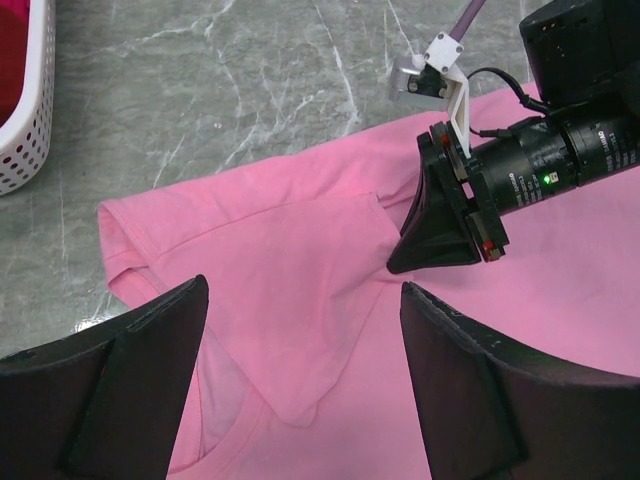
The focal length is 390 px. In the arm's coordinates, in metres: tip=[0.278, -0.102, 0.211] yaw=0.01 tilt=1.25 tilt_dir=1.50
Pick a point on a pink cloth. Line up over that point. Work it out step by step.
Pink cloth: pixel (301, 394)
Where the gripper would land: (257, 342)
Error right in the picture ≈ 0.038 m
Error up in the picture ≈ -0.040 m
Picture right, in the arm's axes = (cos(yaw), sin(yaw)) = (cos(0.01), sin(0.01)) = (1.000, 0.010)
Picture up, in the arm's axes = (-sin(yaw), cos(yaw)) = (-0.010, 1.000)
Move = error right · picture right + error up · picture up = 0.038 · (1.000, 0.010) + (-0.040) · (-0.010, 1.000) = (0.038, -0.040) m
Target = tip + move = (0.278, -0.102) + (0.038, -0.040) = (0.316, -0.142) m
Length of the move = √(0.038² + (-0.040)²) = 0.055 m
Lined up before the move (within 0.02 m)? 0.055 ≥ 0.02, so no
